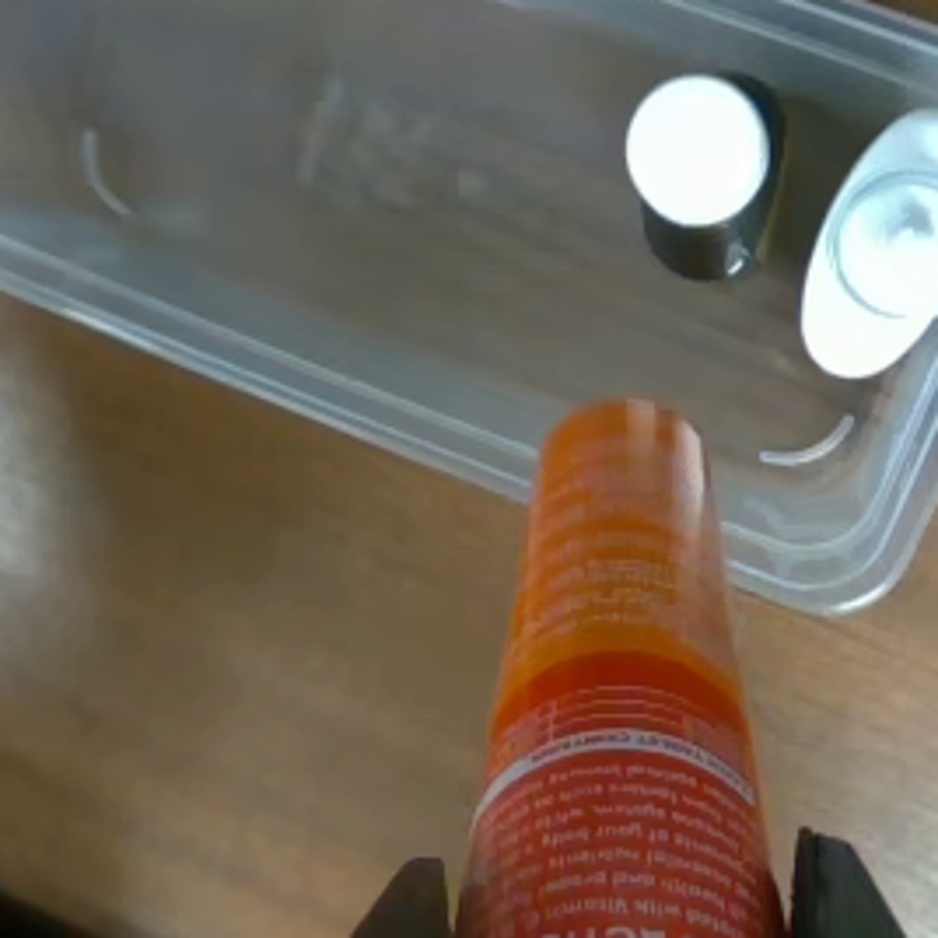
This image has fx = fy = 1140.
The camera depth at the white cap at (698, 141) is 24.5 centimeters.
A grasp on the white cap at (698, 141) requires a jaw opening of about 3.0 centimeters.
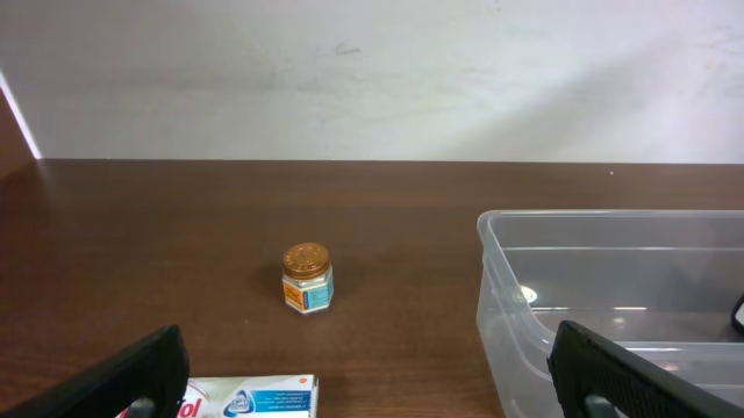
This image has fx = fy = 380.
The camera depth at the small gold-lidded jar is 31.8 centimeters.
A grasp on the small gold-lidded jar requires a jaw opening of about 4.2 centimeters.
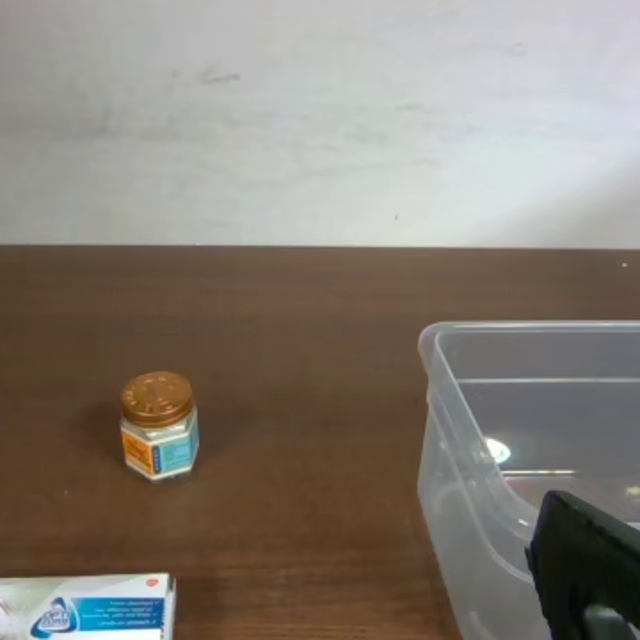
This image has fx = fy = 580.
The camera depth at the small gold-lidded jar is 32.4 centimeters.
